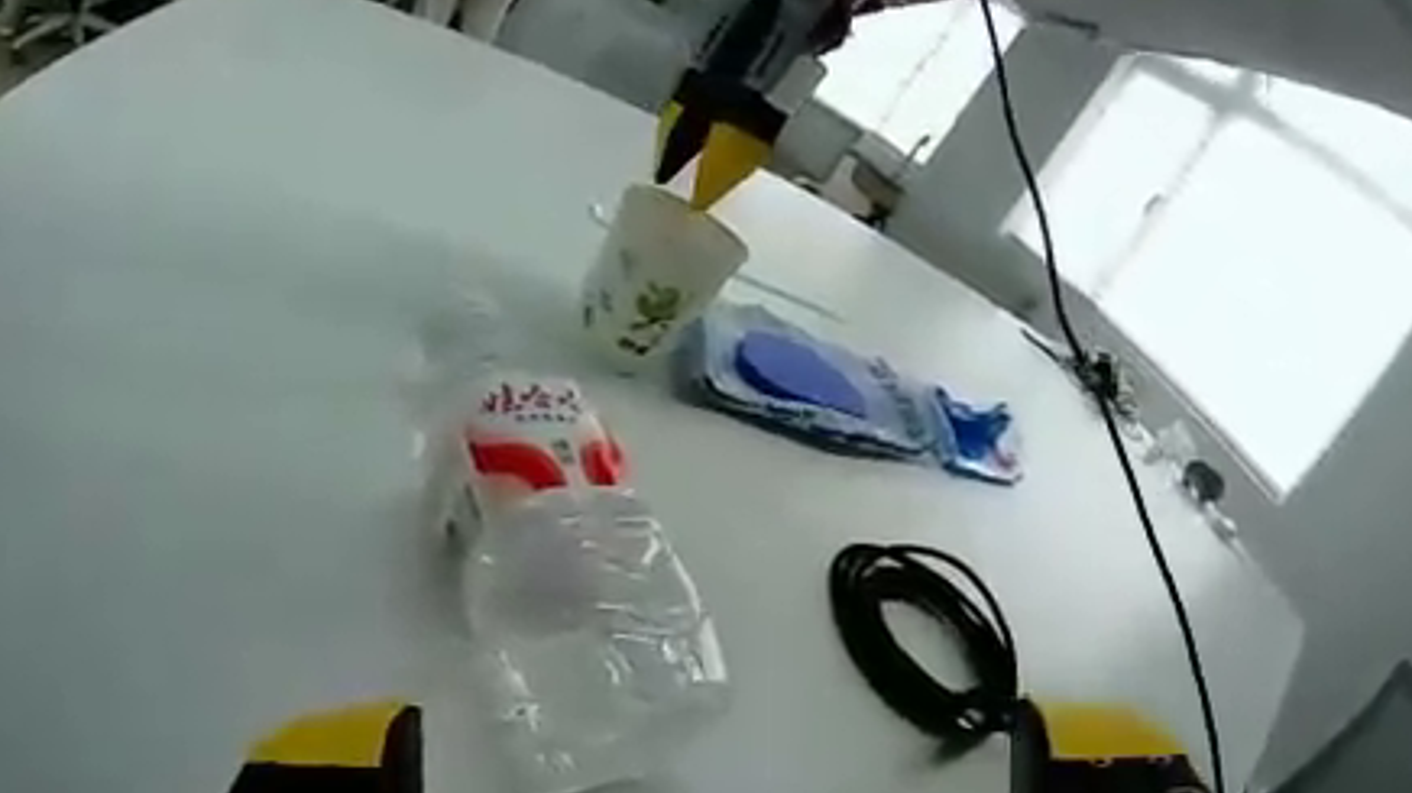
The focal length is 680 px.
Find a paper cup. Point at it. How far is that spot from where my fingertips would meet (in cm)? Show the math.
Where the fingertips would meet: pixel (704, 675), depth ≈ 12.4 cm
Paper cup: pixel (665, 263), depth ≈ 31.1 cm
Ahead = object depth − fingertip depth = 31.1 − 12.4 = 18.7 cm
Right of the fingertips ≈ -2.2 cm
Down from the fingertips ≈ -11.9 cm
Total distance = √(ahead² + right² + down²) = √(18.7² + (-2.2)² + (-11.9)²) = 22.3 cm
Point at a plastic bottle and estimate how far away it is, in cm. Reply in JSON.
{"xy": [600, 661], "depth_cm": 16.2}
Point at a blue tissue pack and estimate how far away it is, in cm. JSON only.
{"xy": [749, 367], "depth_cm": 41.3}
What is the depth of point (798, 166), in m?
3.092
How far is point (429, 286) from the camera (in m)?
0.307
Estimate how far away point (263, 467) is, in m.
0.178
